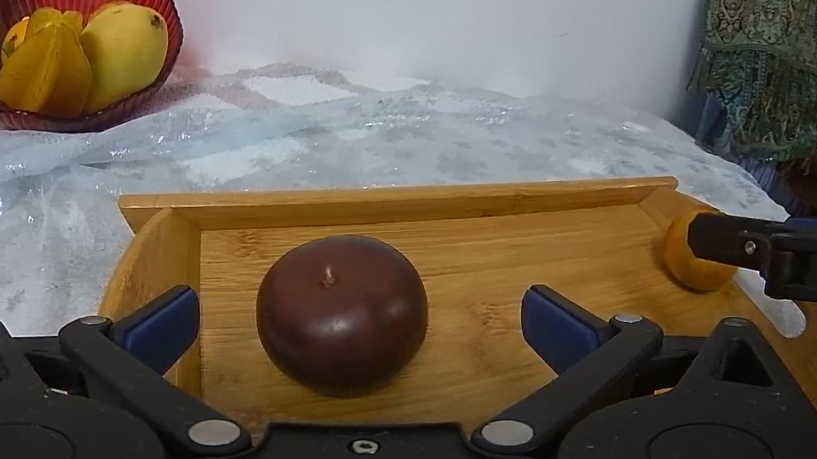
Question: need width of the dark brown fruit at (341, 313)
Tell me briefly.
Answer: Close to 0.064 metres.

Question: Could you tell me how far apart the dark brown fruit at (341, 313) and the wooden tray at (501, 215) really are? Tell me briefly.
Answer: Looks like 0.162 metres.

